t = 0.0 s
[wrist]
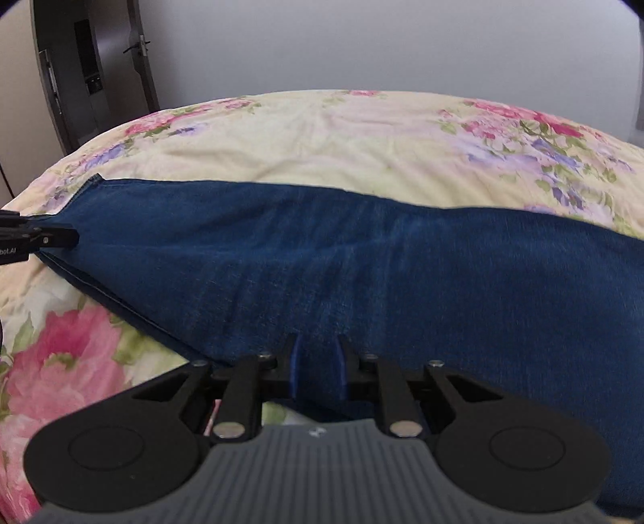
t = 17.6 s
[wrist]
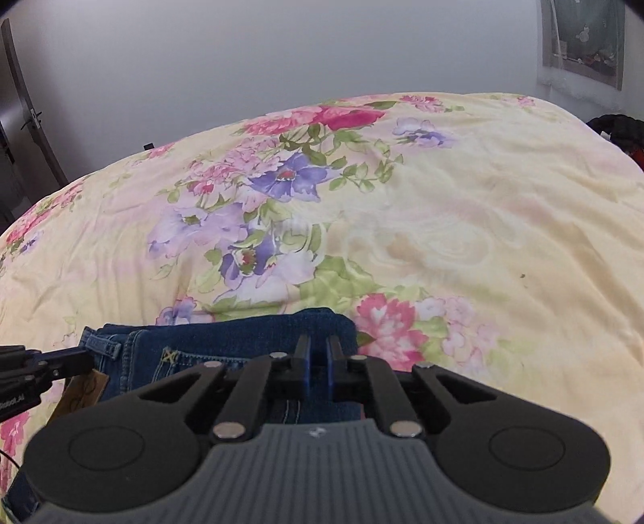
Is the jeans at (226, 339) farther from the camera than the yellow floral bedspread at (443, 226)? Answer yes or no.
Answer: No
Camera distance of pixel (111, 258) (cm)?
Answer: 33.6
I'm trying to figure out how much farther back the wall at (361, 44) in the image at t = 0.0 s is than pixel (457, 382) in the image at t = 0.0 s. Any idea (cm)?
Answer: 123.0
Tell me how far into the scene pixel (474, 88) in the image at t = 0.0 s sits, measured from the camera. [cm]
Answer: 124.9
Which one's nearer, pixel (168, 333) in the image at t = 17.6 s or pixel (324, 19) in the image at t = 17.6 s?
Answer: pixel (168, 333) in the image at t = 17.6 s
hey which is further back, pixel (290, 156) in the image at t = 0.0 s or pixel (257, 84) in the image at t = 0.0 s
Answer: pixel (257, 84) in the image at t = 0.0 s
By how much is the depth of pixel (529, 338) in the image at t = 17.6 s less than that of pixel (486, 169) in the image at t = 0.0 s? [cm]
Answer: 12.8
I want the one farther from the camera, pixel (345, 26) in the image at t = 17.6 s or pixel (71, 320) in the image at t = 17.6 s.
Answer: pixel (345, 26) in the image at t = 17.6 s
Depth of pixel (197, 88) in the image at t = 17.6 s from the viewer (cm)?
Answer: 138.5
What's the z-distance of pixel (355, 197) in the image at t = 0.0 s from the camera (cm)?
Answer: 26.2
